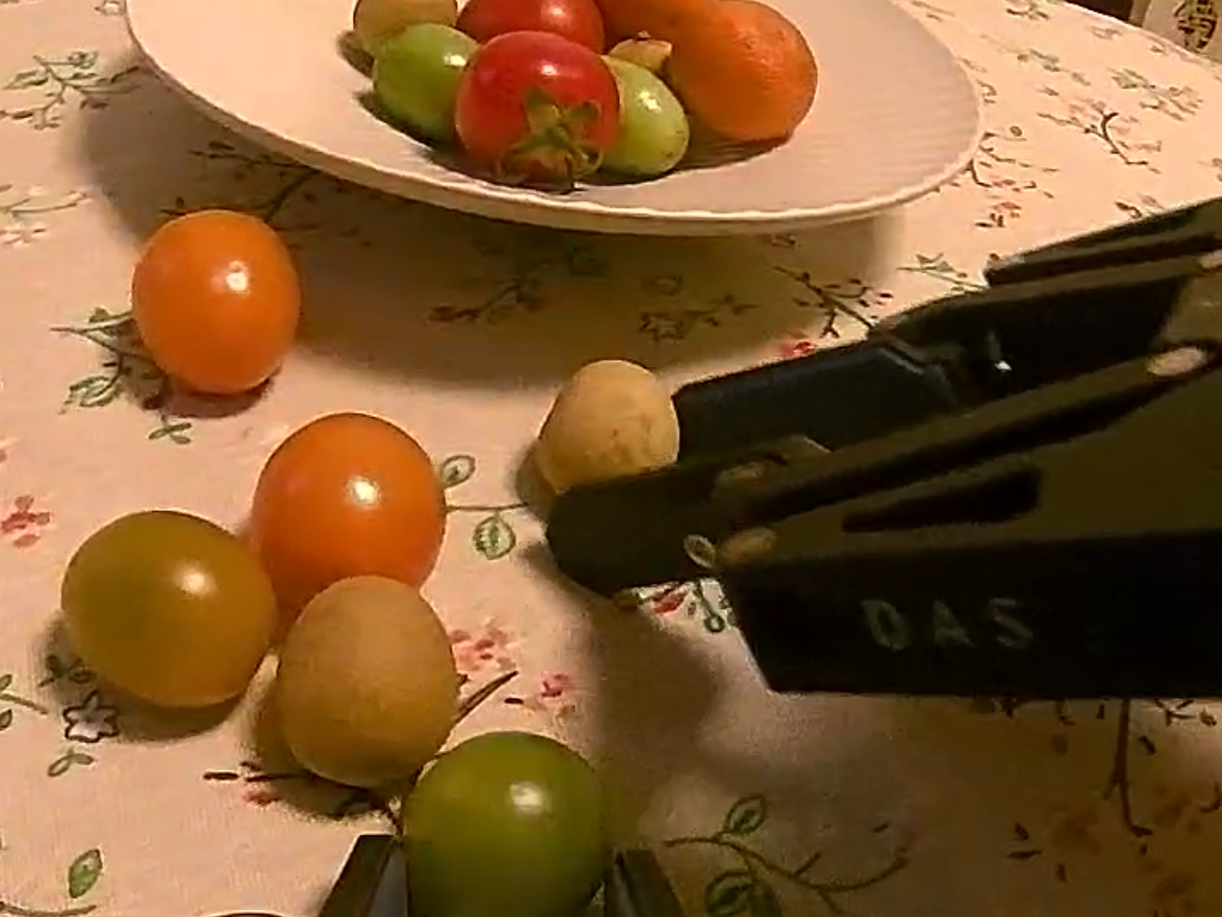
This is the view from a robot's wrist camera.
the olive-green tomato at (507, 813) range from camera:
148 mm
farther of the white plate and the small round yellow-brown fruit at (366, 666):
the white plate
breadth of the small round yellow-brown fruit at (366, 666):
25 mm
